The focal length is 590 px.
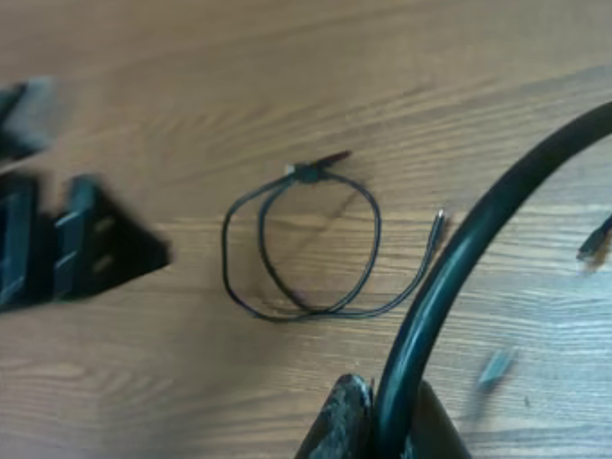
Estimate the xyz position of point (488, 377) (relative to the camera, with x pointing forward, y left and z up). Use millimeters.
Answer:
(444, -142, -115)

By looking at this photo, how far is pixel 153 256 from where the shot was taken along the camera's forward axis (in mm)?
371

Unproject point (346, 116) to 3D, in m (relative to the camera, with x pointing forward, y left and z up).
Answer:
(0.569, -0.041, 0.111)

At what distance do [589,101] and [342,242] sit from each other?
0.25m

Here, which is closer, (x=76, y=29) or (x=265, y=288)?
(x=265, y=288)

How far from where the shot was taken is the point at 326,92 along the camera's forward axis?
58.8 centimetres

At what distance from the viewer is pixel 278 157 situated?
605 millimetres

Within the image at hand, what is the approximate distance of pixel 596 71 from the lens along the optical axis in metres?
0.44

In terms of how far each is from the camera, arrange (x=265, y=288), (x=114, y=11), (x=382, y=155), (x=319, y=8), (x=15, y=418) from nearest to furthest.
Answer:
1. (x=382, y=155)
2. (x=265, y=288)
3. (x=319, y=8)
4. (x=15, y=418)
5. (x=114, y=11)

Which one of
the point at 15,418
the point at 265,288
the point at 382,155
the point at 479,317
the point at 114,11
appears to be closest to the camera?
the point at 479,317

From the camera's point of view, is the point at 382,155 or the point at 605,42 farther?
the point at 382,155

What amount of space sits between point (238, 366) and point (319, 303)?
0.339 ft

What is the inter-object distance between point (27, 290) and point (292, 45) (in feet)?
1.33

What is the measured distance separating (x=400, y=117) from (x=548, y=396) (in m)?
0.27

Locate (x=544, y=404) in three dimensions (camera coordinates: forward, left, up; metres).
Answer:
(0.418, -0.176, -0.130)

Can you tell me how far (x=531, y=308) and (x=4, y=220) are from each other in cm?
35.2

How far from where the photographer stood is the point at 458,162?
1.620ft

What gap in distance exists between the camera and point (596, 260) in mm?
415

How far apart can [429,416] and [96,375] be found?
0.66 meters

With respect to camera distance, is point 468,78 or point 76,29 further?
point 76,29

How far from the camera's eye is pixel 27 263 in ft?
1.03

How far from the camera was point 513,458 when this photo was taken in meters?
0.42

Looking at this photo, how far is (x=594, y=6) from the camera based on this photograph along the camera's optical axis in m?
0.45
